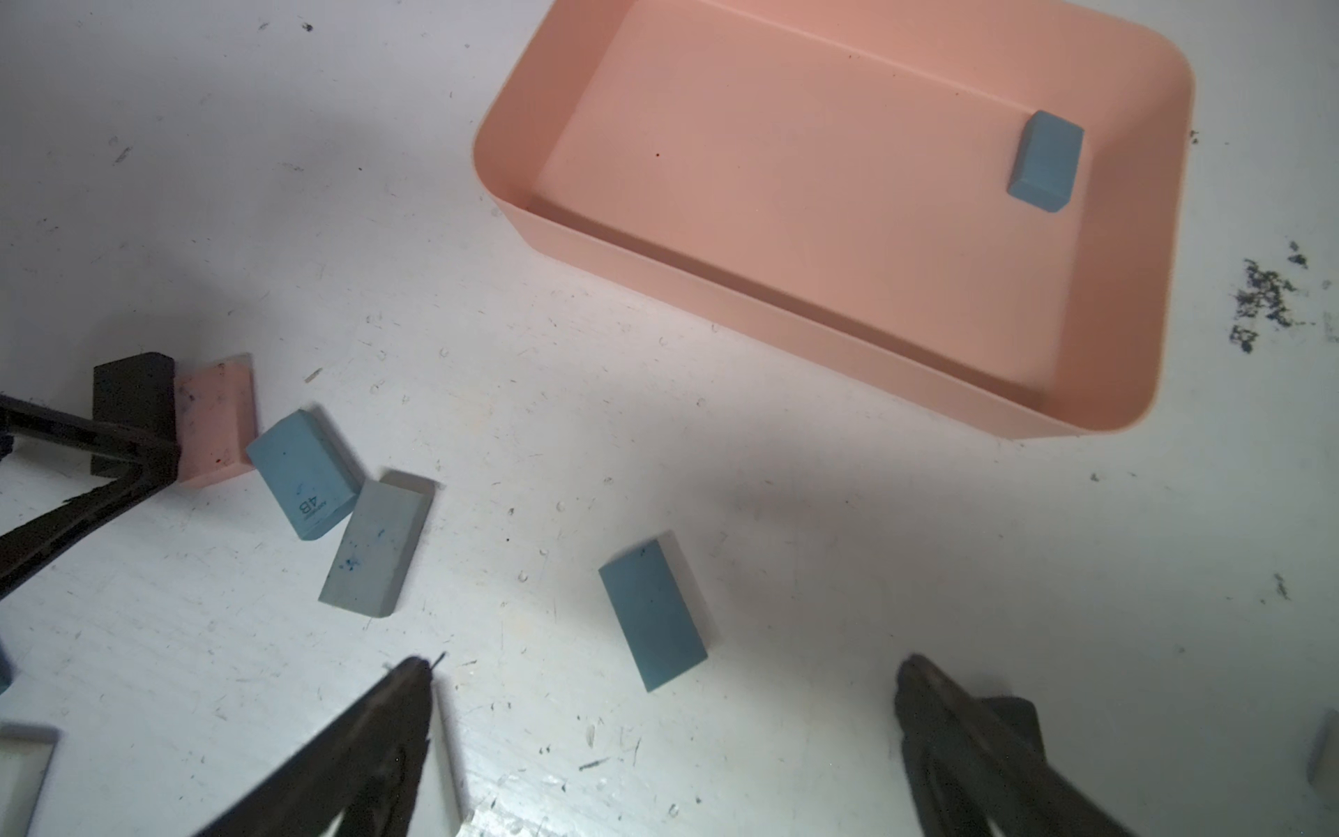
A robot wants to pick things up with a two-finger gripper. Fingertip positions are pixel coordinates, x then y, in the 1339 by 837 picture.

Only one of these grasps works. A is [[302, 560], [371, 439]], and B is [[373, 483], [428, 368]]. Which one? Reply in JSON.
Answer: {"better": "A", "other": "finger_hits_object"}

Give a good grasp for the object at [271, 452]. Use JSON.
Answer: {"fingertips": [[289, 595], [404, 430]]}

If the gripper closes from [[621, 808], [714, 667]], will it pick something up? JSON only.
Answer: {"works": false, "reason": "slips"}

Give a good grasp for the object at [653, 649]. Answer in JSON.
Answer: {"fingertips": [[596, 641], [706, 581]]}

